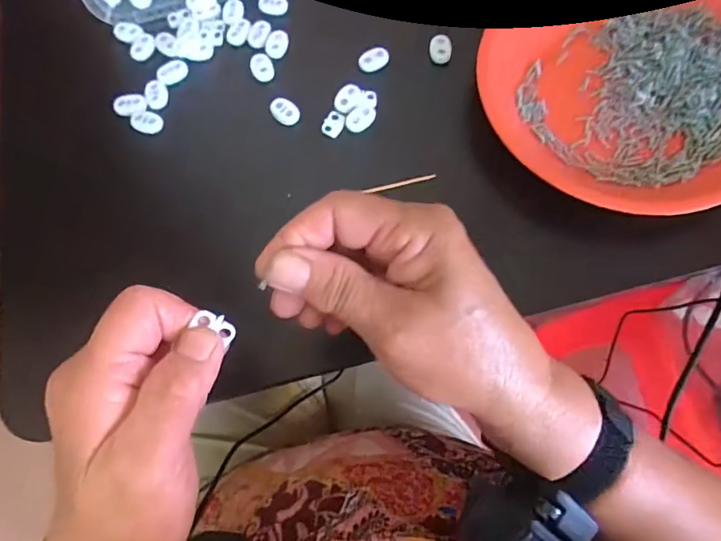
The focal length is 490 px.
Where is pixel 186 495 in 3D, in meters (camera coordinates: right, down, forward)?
(-0.063, 0.081, 0.179)

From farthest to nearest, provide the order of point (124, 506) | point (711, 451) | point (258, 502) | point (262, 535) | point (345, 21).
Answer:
point (711, 451), point (345, 21), point (258, 502), point (262, 535), point (124, 506)

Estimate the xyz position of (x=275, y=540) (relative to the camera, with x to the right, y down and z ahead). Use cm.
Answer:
(-4.8, 15.4, 28.1)

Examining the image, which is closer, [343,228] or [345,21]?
[343,228]

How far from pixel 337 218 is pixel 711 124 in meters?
0.276

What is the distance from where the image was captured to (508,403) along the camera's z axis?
197 millimetres

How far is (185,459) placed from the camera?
0.587 ft

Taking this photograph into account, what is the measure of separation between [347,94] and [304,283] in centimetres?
19.9

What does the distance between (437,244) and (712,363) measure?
513 millimetres

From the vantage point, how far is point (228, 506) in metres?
0.333

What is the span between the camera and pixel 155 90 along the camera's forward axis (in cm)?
35.6

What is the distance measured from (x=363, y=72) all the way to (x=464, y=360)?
0.251m

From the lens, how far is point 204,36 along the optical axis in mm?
371

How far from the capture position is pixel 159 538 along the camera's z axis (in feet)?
0.581

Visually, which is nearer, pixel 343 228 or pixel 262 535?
pixel 343 228

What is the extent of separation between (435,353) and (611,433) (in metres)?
0.094

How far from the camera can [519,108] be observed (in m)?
0.336

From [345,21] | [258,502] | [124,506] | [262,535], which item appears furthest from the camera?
[345,21]

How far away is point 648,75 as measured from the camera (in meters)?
0.335

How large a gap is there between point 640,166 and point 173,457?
317mm

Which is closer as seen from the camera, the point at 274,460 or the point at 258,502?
the point at 258,502

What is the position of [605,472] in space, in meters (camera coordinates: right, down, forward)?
(0.108, 0.089, 0.215)

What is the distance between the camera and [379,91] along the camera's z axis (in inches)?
14.40
